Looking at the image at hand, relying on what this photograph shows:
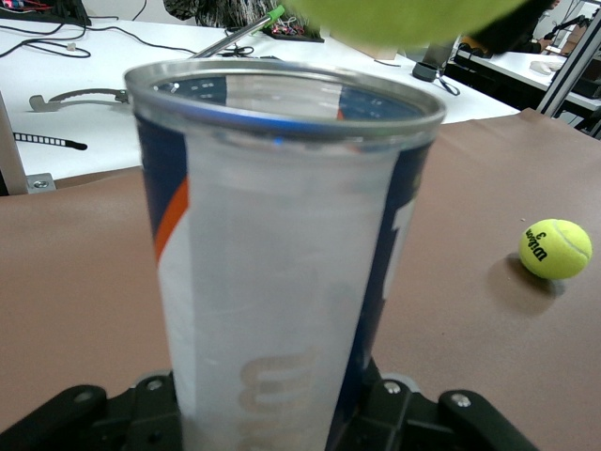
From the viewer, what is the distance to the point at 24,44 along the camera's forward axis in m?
0.638

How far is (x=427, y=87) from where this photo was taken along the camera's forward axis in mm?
1004

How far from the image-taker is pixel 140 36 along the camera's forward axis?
2.692ft

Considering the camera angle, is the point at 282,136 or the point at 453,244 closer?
the point at 282,136

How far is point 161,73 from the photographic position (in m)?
0.092

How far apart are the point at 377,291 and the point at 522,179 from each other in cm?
64.5

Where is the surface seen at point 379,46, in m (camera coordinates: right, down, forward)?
(0.027, -0.064, 0.127)

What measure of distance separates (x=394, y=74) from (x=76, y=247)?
99.0 centimetres

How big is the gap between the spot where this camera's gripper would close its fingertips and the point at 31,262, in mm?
228

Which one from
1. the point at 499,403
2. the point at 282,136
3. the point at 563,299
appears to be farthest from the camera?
the point at 563,299

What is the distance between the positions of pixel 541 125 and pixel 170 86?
1.071 metres

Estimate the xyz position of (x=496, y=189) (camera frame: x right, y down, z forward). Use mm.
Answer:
(303, -63, 569)

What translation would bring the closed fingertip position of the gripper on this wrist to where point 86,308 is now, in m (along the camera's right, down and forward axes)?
(-0.143, -0.006, 0.092)

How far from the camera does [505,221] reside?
49.5 centimetres

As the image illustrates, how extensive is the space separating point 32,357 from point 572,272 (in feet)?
1.561

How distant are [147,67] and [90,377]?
0.208 meters

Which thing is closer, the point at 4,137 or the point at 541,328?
the point at 4,137

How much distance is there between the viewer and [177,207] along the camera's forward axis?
7.5cm

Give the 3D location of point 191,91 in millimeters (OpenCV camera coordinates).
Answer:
(-31, -38, 101)

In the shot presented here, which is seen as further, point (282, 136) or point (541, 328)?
point (541, 328)

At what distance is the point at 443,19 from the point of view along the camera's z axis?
12.3 centimetres

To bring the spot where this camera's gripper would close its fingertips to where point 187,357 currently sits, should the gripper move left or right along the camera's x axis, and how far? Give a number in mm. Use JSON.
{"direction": "left", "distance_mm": 20}

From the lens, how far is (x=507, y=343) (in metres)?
0.322

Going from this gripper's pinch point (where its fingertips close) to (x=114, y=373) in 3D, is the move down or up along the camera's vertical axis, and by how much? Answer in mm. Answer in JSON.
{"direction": "down", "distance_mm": 28}

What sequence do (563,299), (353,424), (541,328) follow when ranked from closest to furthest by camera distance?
(353,424)
(541,328)
(563,299)

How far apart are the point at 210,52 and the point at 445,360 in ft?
2.270

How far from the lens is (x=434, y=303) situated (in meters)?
0.341
